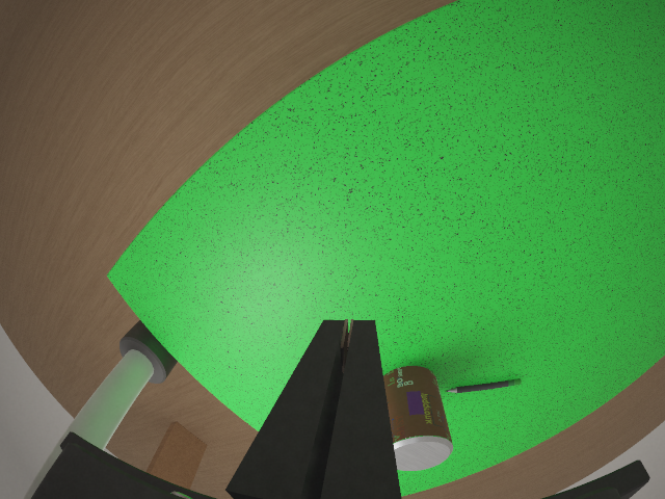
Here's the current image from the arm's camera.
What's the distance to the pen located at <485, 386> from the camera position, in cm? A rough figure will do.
33 centimeters.
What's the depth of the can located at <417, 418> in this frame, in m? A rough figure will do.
0.25 meters.
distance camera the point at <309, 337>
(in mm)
327 millimeters.
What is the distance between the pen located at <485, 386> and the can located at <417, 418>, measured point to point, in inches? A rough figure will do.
6 inches.
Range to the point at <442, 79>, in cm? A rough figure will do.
22 centimeters.
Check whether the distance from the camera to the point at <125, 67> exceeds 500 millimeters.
Yes.
